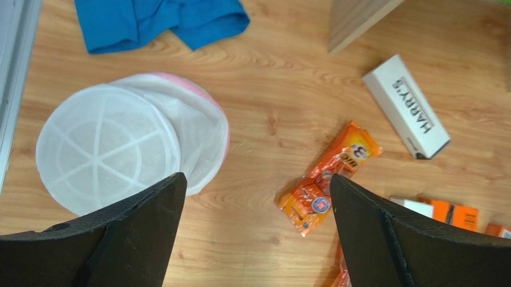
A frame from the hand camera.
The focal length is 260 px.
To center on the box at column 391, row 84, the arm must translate right.
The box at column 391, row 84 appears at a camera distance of 40 centimeters.
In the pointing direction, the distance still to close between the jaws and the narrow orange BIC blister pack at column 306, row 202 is 9 centimeters.
